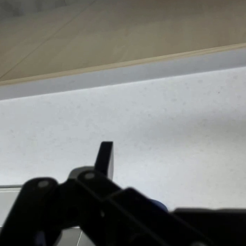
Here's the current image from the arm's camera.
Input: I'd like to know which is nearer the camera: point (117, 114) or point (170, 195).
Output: point (117, 114)
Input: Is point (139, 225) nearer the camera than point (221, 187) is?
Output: yes
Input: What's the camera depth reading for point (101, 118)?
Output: approx. 321 millimeters
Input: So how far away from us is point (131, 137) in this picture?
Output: approx. 329 millimeters
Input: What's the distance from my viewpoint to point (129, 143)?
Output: approx. 336 millimeters
